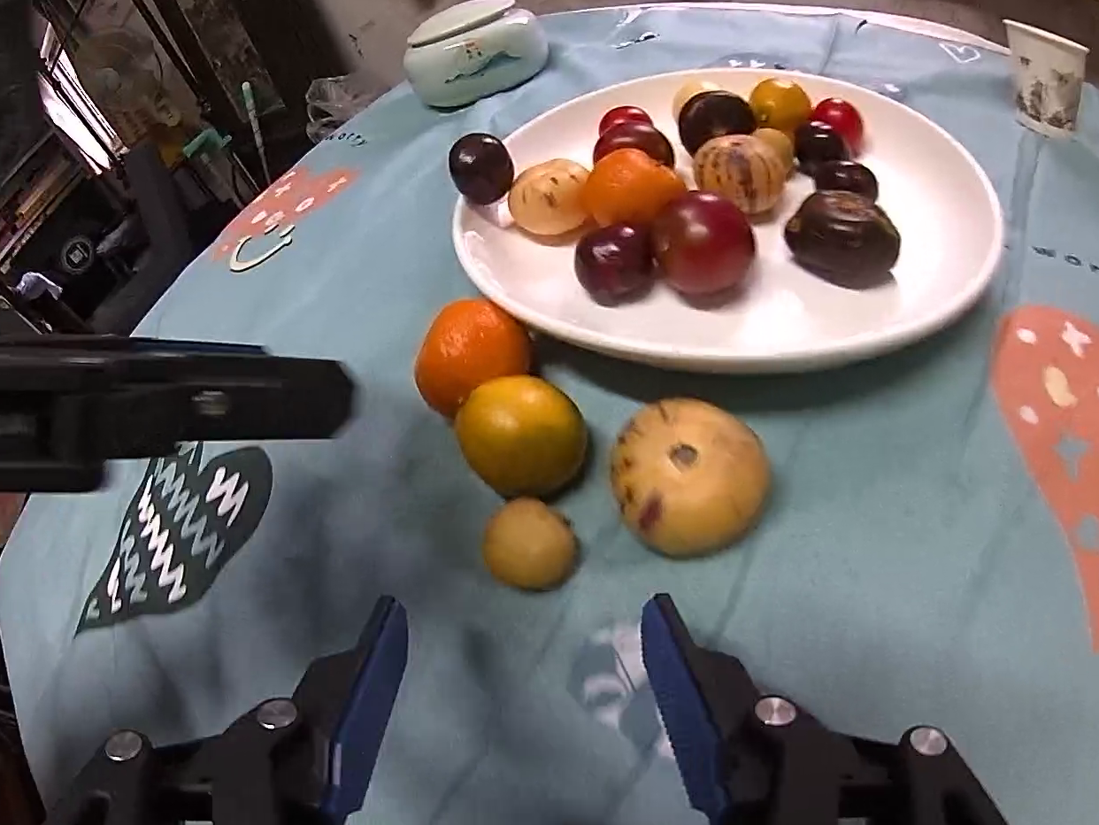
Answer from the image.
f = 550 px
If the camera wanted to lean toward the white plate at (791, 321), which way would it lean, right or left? right
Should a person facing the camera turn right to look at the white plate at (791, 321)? no
